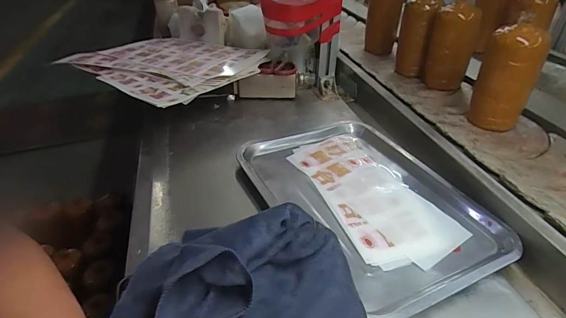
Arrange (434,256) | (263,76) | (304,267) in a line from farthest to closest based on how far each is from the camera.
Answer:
(263,76) > (434,256) > (304,267)

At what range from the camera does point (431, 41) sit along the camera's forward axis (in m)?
0.78

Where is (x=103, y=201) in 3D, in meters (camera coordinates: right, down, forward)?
(-0.584, 0.137, 1.133)

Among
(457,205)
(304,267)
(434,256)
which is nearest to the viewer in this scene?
(304,267)

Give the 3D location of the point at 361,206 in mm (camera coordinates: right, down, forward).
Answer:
(109, 67, 493)

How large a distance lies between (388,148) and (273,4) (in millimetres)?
355

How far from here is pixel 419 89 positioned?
79.8 centimetres

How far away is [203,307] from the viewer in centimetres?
32.2

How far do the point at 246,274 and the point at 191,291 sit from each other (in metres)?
0.05

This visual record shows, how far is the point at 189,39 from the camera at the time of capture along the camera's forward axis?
2.962 feet

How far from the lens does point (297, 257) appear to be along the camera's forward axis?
38.0 centimetres

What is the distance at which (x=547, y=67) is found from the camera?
879 mm

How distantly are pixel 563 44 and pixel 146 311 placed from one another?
125.2 centimetres

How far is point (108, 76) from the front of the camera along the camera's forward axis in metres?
0.67

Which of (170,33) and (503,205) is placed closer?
(503,205)

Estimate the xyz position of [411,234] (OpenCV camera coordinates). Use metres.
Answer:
(0.168, 0.099, 0.463)

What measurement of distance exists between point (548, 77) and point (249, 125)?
0.72 metres

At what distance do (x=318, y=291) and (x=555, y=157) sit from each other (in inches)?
18.66

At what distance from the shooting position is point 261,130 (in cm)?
68.7

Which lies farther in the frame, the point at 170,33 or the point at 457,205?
the point at 170,33

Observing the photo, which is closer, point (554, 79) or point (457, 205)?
point (457, 205)

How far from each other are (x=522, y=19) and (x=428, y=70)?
0.799 ft

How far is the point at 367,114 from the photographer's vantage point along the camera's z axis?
801 millimetres
